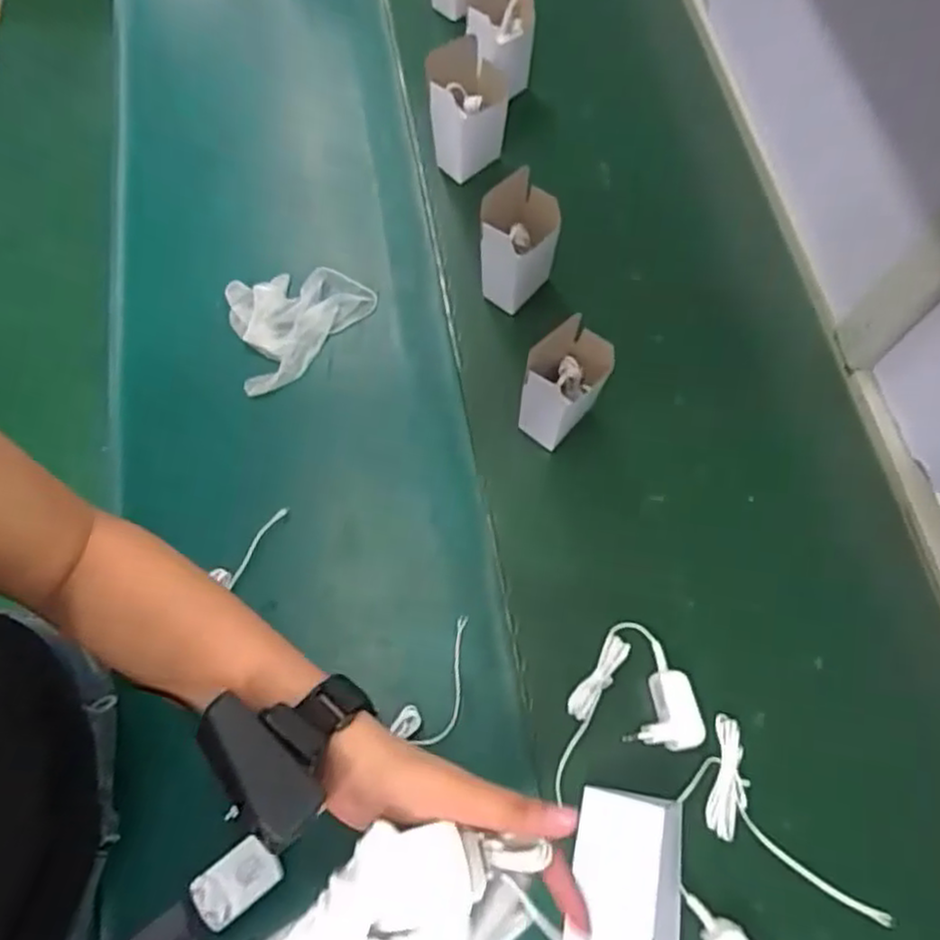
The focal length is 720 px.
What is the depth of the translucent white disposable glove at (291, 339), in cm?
74.9
